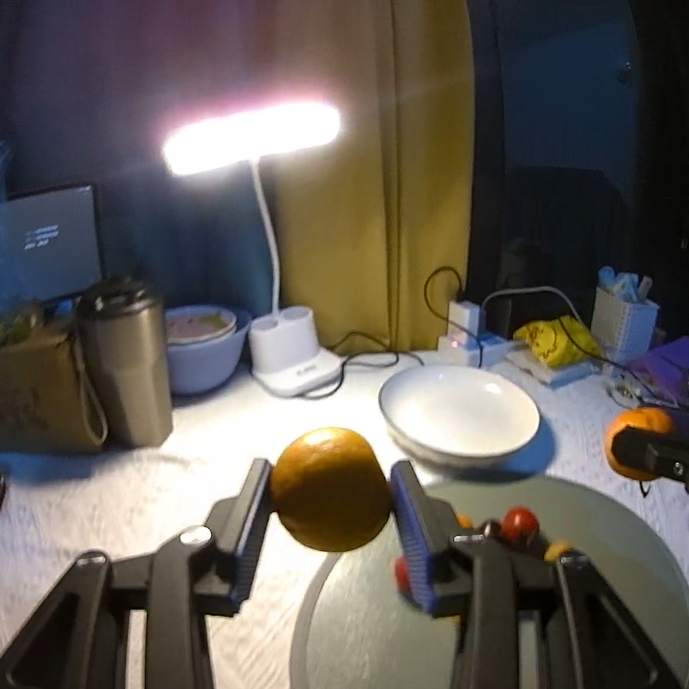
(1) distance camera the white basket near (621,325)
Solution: 432 mm.
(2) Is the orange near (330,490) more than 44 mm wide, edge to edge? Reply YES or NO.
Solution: NO.
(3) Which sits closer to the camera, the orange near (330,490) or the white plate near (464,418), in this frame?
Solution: The orange.
